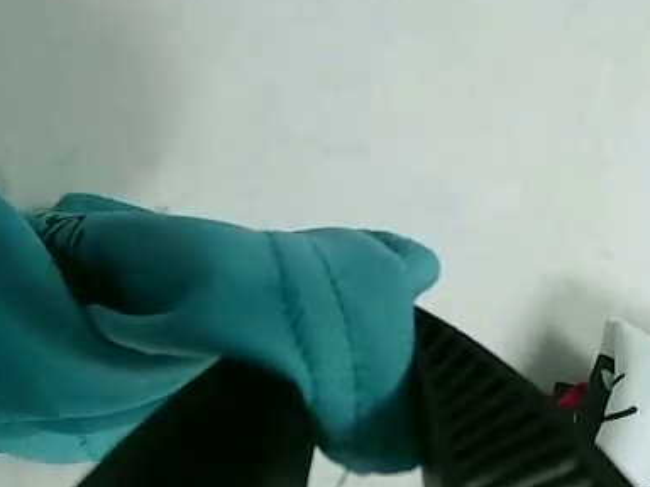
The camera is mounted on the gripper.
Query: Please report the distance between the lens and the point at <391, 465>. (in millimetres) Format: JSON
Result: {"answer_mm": 123}
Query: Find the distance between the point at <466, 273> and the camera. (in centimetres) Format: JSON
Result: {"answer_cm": 28.3}
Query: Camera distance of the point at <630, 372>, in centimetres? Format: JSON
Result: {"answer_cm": 24.9}
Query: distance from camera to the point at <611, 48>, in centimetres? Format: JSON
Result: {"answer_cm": 30.2}
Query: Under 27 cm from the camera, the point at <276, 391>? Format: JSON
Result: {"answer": true}
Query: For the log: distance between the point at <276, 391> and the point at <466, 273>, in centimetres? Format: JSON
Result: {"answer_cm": 17.7}
